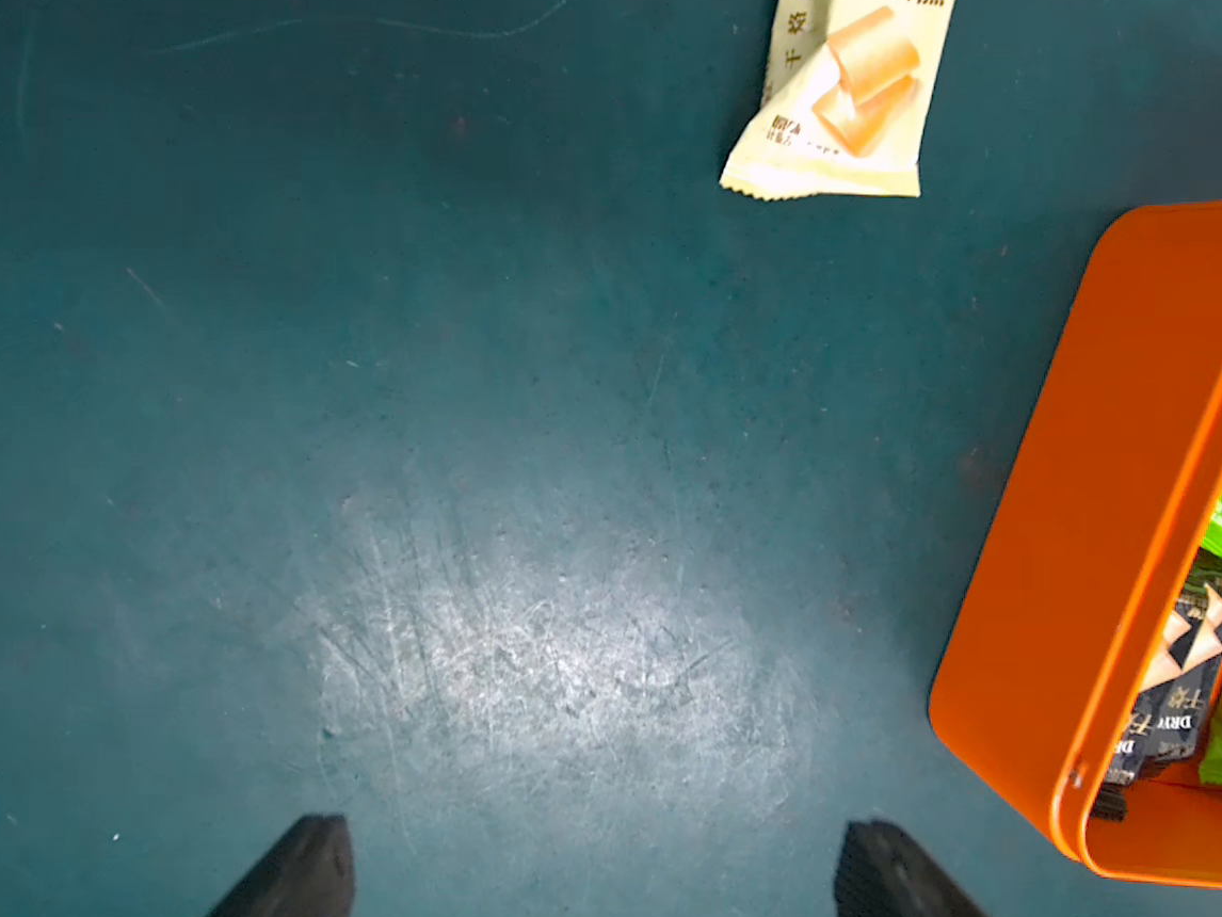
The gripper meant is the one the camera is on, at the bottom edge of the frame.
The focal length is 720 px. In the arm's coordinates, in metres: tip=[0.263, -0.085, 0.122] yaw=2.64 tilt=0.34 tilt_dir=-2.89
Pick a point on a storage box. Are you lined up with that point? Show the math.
Storage box: pixel (1195, 276)
Spot straight below the gripper: (499, 561)
Gap right in the image ~ 0.184 m
Gap up in the image ~ 0.070 m
Image right, in the arm's axes = (cos(yaw), sin(yaw)) = (cos(2.64), sin(2.64)) = (-0.877, 0.481)
Image up, in the arm's axes = (-sin(yaw), cos(yaw)) = (-0.481, -0.877)
Move = gap right * image right + gap up * image up = 0.184 * (-0.877, 0.481) + 0.070 * (-0.481, -0.877) = (-0.195, 0.027) m
Goal = tip + move = (0.263, -0.085) + (-0.195, 0.027) = (0.068, -0.058) m
Distance to move = sqrt((-0.195)**2 + 0.027**2) = 0.197 m
Lined up (within 0.02 m)? 0.197 >= 0.02, so no
